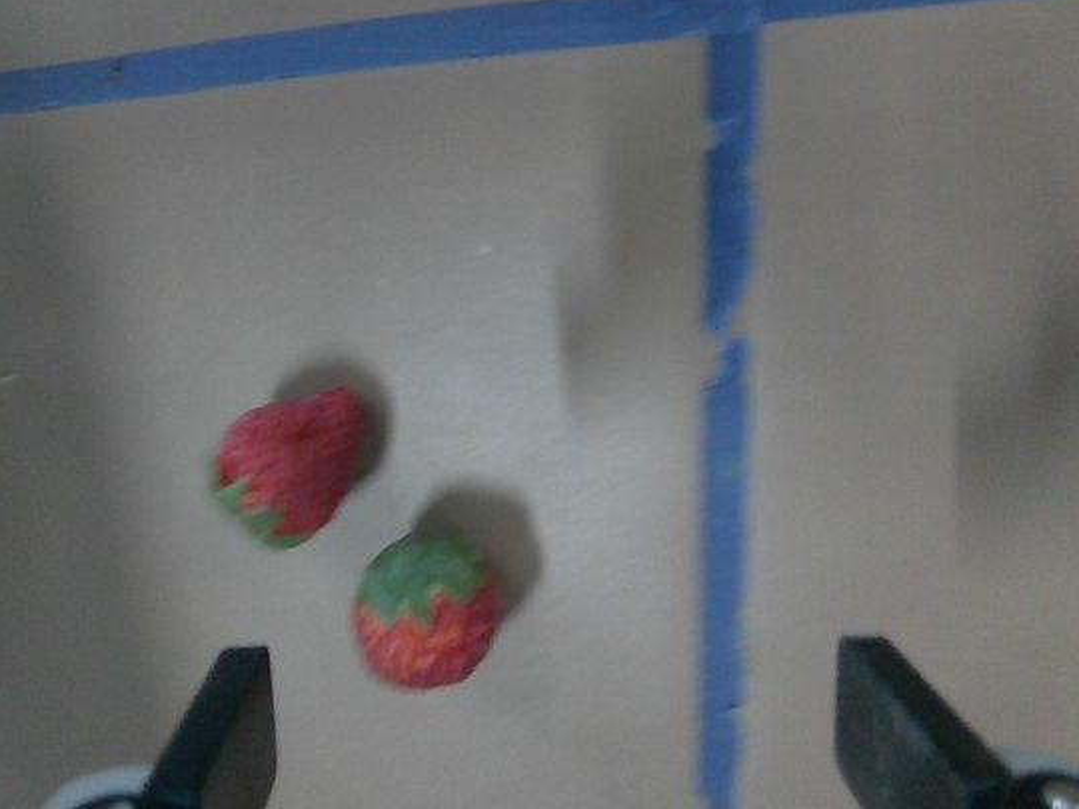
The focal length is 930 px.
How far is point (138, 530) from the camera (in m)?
0.246
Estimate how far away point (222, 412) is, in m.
0.228
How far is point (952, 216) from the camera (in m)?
0.166
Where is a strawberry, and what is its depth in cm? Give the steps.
Location: (428, 608)
Edges: (426, 536), (426, 688)
Apparent size = 688 - 536 = 152 px
Actual size ≈ 3.3 cm
Distance from the camera = focal length · actual size / apparent size = 930 · 3.3 / 152 = 20.2 cm
